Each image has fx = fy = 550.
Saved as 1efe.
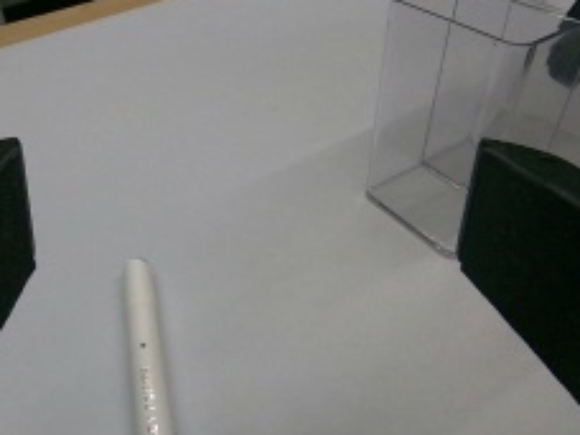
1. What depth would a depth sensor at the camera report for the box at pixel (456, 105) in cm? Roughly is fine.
22 centimetres.
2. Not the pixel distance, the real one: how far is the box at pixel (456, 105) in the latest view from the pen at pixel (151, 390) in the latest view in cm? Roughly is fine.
15 centimetres.
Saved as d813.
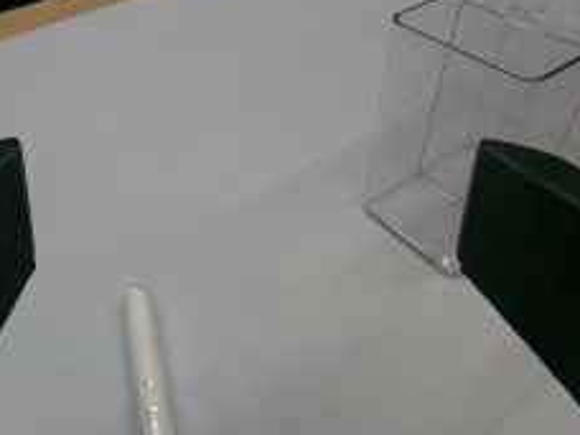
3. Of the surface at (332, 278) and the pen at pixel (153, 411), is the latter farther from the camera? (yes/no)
No.
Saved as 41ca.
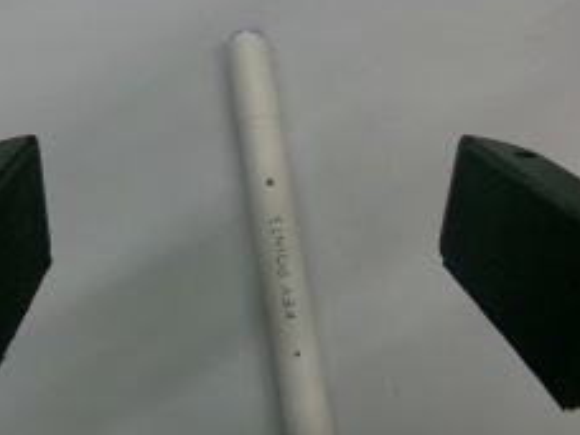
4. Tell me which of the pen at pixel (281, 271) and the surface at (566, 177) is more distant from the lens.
The pen at pixel (281, 271).
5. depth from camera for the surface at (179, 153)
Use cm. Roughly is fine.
17 centimetres.
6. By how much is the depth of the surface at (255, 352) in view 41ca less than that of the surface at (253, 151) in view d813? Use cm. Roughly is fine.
15 centimetres.
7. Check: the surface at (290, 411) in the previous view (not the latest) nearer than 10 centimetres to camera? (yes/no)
No.
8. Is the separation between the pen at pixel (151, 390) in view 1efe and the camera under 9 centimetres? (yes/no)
No.
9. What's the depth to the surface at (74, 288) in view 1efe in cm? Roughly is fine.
24 centimetres.
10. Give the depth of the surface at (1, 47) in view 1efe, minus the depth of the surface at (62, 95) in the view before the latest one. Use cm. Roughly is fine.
11 centimetres.
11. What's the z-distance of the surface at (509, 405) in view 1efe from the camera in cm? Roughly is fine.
21 centimetres.
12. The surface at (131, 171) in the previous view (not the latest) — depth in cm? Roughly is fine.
31 centimetres.
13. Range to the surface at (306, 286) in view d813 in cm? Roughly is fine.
25 centimetres.
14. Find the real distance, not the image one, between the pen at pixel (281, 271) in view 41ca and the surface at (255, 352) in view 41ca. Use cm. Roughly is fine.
3 centimetres.
